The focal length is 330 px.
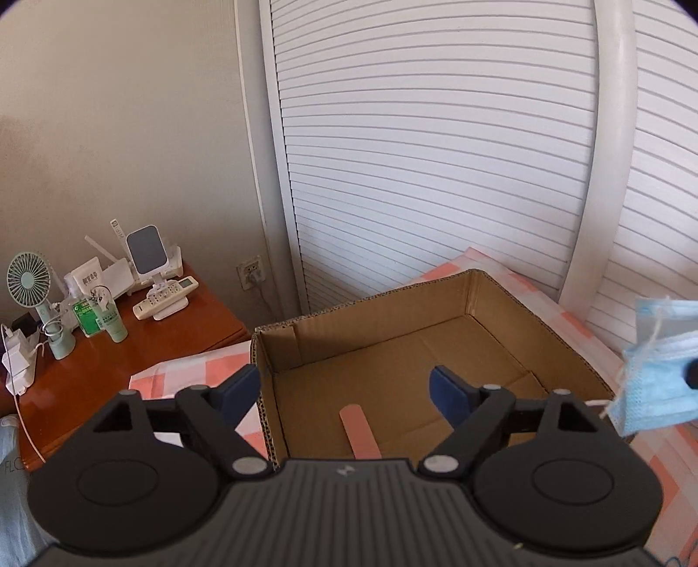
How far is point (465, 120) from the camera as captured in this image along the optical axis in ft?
1.385

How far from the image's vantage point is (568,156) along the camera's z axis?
13.04 inches

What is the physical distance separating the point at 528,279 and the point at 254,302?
31.58 inches

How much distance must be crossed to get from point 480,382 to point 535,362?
0.059 meters

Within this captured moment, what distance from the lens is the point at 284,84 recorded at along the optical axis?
674 mm

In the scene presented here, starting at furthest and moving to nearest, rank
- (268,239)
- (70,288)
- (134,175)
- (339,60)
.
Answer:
1. (268,239)
2. (134,175)
3. (339,60)
4. (70,288)

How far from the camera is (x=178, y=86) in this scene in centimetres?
58.7

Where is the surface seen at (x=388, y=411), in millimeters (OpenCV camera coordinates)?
(37, 105, 277)

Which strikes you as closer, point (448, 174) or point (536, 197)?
point (536, 197)

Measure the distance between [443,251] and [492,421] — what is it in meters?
0.534

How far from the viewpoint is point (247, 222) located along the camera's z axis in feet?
2.913

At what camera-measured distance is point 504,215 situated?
0.453m

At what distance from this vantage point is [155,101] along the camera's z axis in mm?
567

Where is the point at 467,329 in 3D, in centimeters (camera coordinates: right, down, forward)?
(13.8, 4.2, 35.6)

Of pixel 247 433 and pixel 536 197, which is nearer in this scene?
pixel 247 433

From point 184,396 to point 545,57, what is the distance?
19.52 inches

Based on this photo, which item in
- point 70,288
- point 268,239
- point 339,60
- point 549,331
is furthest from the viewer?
point 268,239

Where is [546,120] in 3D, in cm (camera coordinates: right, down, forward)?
(26.6, -23.0, 32.9)

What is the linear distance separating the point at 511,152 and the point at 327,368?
384 mm

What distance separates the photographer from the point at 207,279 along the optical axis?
0.873 meters

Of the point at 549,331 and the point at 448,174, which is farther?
the point at 448,174

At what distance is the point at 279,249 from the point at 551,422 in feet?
3.165

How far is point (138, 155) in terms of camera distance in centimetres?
59.9
